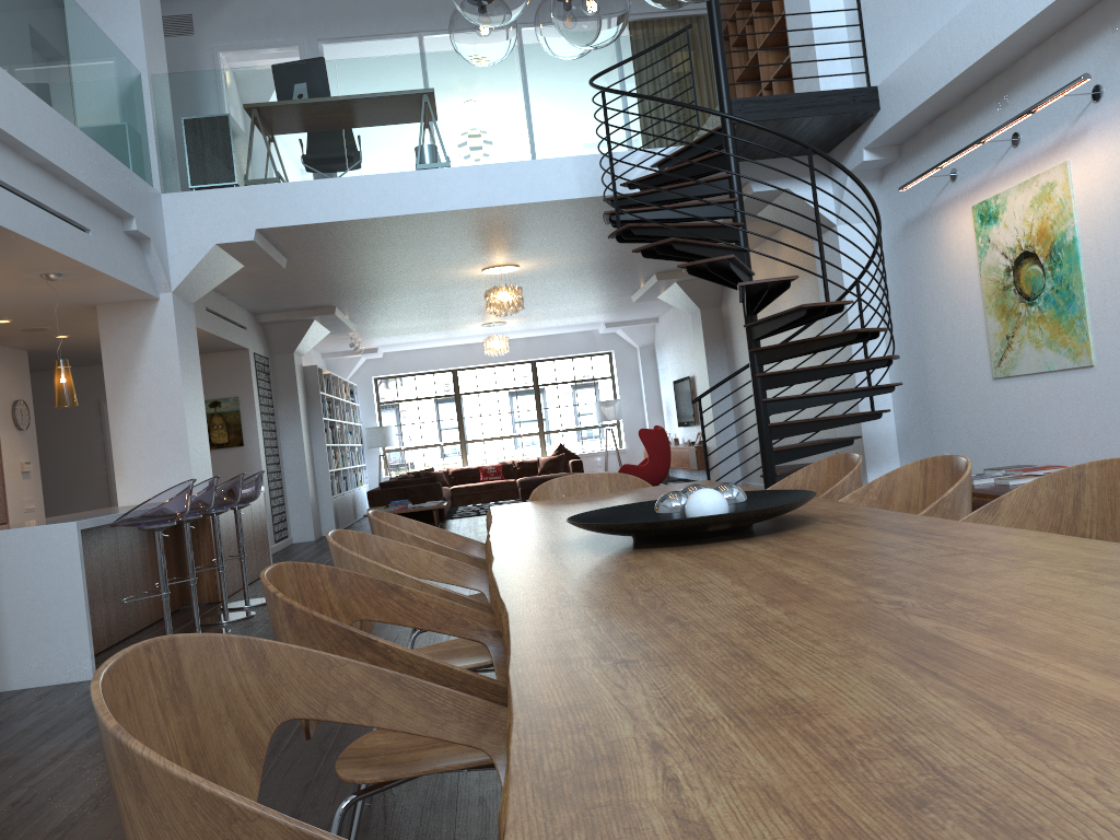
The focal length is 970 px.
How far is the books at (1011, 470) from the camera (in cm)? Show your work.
Opposite edges: (983, 472), (1039, 468)
Actual size ≈ 35.3 cm
Size in the image = √((1039 − 983)² + (472 − 468)²) = 56 px
Depth = focal length × actual size / size in the image = 970 × 35.3 / 56 = 611.4 cm
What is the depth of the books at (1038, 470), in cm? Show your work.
Opposite edges: (1004, 472), (1065, 468)
Actual size ≈ 36.7 cm
Size in the image = √((1065 − 1004)² + (472 − 468)²) = 61 px
Depth = focal length × actual size / size in the image = 970 × 36.7 / 61 = 583.6 cm
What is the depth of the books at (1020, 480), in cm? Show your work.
Opposite edges: (994, 480), (1044, 474)
Actual size ≈ 28.3 cm
Size in the image = √((1044 − 994)² + (480 − 474)²) = 50 px
Depth = focal length × actual size / size in the image = 970 × 28.3 / 50 = 549.0 cm
